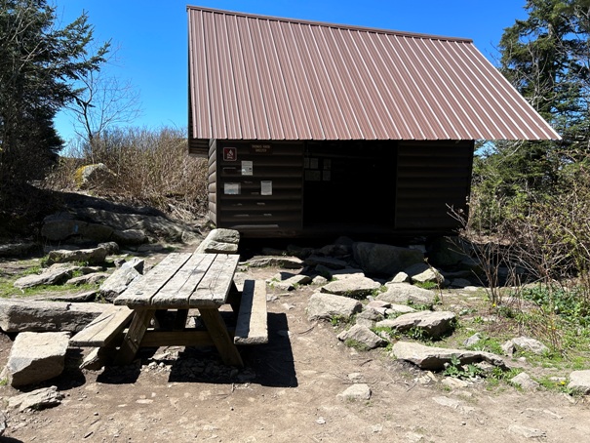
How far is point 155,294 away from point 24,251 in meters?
6.15

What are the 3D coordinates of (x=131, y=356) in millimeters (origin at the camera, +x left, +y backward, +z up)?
(1468, -3686, -1210)

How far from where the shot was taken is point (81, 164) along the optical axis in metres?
15.5

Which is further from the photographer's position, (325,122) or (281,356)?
(325,122)

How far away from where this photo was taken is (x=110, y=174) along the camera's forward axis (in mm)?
14438

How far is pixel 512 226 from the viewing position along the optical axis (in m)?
5.71

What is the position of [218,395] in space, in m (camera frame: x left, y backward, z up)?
(0.61, -3.29, -1.39)

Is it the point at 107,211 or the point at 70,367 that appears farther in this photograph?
the point at 107,211

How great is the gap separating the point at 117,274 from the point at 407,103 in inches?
256

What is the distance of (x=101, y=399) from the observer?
317 centimetres

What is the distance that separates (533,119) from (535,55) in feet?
35.5

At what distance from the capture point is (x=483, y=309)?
5453 millimetres

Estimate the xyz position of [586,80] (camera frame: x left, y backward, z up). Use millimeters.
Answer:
(-11338, -15992, 5479)

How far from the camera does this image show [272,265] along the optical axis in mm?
7977

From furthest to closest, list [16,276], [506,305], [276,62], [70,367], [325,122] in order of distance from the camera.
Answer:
[276,62], [325,122], [16,276], [506,305], [70,367]

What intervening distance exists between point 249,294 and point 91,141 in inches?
532

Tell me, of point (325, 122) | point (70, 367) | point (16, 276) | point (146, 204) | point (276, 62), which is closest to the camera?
point (70, 367)

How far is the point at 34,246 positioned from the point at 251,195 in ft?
14.9

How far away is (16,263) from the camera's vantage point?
7.30m

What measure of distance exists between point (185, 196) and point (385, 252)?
8798mm

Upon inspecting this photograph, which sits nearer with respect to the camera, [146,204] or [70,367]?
[70,367]

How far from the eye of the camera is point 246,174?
27.0 feet

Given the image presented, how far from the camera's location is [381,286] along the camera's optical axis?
21.3ft
